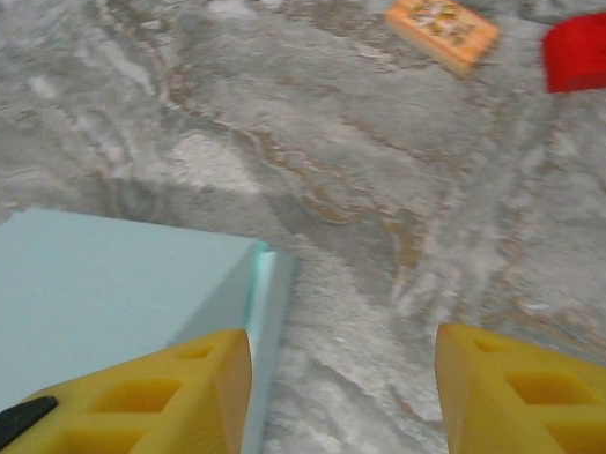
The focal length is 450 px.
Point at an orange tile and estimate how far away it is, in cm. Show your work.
Position in the image: (442, 27)
Endpoints: (424, 51), (457, 2)
Apparent size = √((457 - 424)² + (51 - 2)²) = 59 px
True size ≈ 3.1 cm
Distance = focal length × true size / apparent size = 450 × 3.1 / 59 = 23.6 cm
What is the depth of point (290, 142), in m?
0.265
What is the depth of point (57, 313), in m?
0.169
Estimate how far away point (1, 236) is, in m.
0.222
